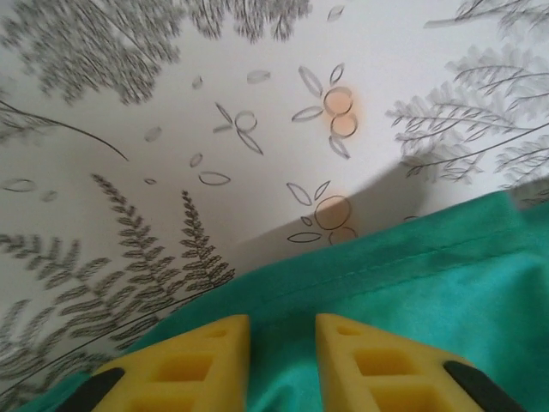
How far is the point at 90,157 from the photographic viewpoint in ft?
0.342

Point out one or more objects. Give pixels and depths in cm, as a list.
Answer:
- teal cloth (429, 275): 10.2 cm

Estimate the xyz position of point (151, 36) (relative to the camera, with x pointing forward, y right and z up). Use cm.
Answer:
(10.4, -3.9, 5.3)

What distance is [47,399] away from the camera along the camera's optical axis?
0.103m

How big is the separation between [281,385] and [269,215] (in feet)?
0.178

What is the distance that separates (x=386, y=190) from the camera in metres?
0.115

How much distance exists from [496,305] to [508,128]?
0.062 m

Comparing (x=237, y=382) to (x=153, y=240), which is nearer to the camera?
(x=237, y=382)

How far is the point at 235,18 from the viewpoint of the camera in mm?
106

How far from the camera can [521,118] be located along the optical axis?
11.9 centimetres

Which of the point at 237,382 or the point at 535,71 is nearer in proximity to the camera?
the point at 237,382

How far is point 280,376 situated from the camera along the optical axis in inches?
4.09

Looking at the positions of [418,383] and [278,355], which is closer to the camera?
[418,383]

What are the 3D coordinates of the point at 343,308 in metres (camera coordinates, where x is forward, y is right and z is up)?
(0.104, 0.021, -0.032)

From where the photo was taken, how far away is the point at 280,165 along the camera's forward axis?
0.111 metres

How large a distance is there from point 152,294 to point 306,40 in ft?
0.319

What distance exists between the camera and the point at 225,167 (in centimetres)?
10.9
